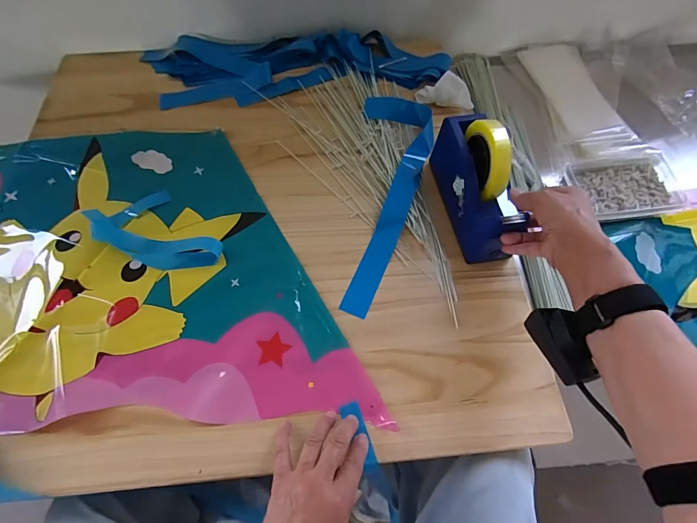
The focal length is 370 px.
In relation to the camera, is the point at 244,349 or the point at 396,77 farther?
the point at 396,77

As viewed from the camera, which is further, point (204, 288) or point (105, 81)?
point (105, 81)

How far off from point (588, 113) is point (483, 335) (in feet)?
1.776

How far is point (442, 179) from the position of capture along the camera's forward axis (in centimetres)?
57.2

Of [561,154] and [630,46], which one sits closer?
[561,154]

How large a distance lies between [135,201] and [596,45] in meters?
0.987

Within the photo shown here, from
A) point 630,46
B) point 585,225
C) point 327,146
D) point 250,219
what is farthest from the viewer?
point 630,46

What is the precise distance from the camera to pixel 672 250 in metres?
0.593

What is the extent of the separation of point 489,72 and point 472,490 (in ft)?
2.598

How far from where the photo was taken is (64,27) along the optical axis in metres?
0.719

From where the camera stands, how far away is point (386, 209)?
55.8 centimetres

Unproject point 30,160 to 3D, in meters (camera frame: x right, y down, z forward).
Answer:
(-0.513, -0.163, 0.594)

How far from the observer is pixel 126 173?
59.4 centimetres

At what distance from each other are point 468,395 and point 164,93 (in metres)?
0.720

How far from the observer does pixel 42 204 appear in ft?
1.948

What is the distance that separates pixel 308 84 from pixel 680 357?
676 millimetres

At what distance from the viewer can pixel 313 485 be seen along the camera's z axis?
34.5cm

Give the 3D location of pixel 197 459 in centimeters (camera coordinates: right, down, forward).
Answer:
(-17.1, 22.4, 41.6)

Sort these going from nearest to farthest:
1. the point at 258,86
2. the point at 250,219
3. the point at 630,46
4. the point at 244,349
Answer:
the point at 244,349 → the point at 250,219 → the point at 258,86 → the point at 630,46

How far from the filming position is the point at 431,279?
1.704 ft

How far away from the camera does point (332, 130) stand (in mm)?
649

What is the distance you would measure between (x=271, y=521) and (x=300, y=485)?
39 mm

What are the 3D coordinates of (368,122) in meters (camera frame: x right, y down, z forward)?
(0.036, -0.242, 0.645)
